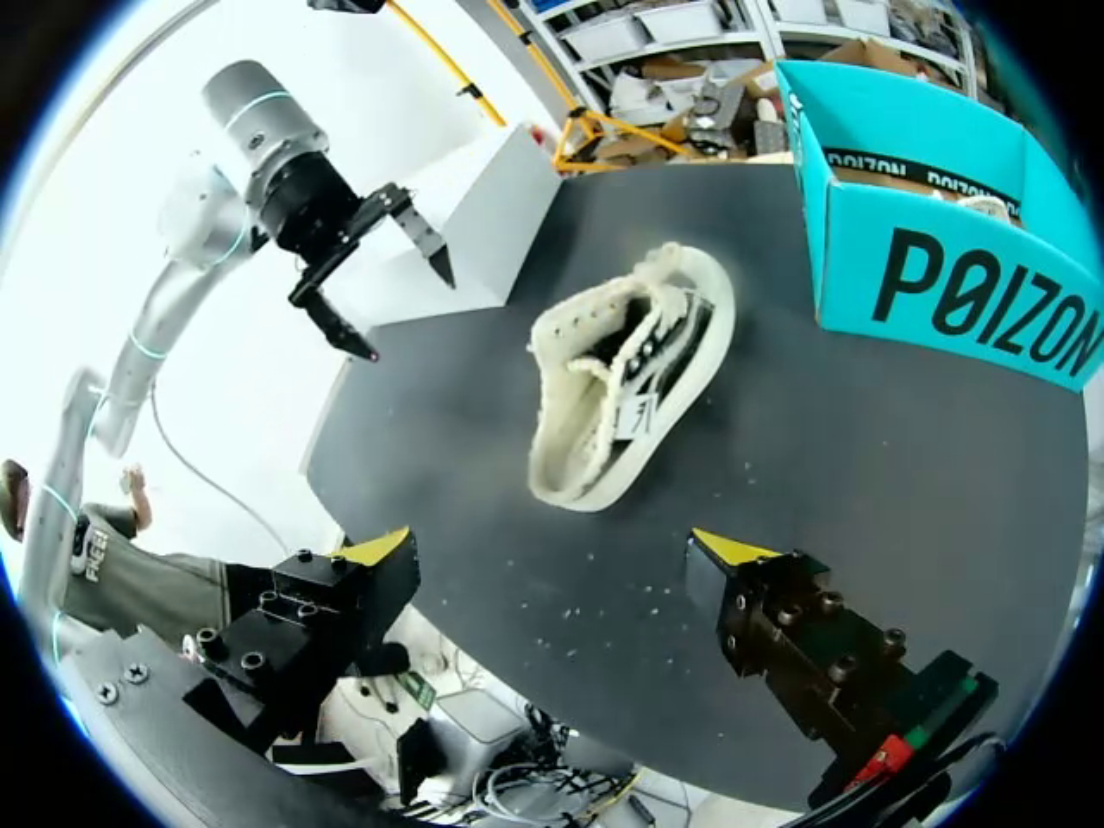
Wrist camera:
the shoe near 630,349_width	13.7 cm.
